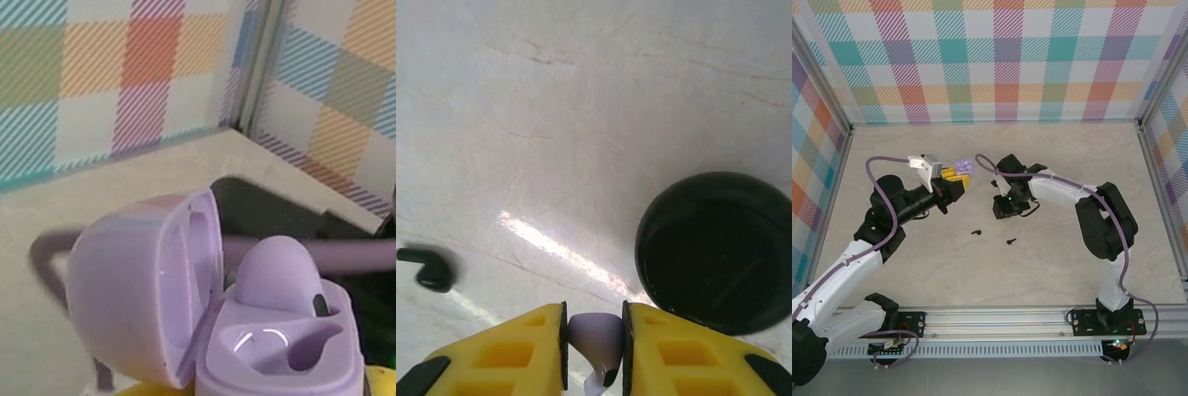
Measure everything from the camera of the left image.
* **farther from lens, the spot at pixel (308, 125) or the lid located at (137, 289):** the spot at pixel (308, 125)
* **lens-to-spot at pixel (205, 154) distance:** 828 mm
* **the spot at pixel (387, 76) depth:** 799 mm
* **viewer distance to the spot at pixel (130, 214):** 76 mm
* **the spot at pixel (137, 348) to the lid located at (137, 289) straight line:** 7 mm
* **spatial distance the spot at pixel (308, 125) to the spot at pixel (89, 284):** 867 mm
* **the spot at pixel (137, 348) distance from lens:** 70 mm
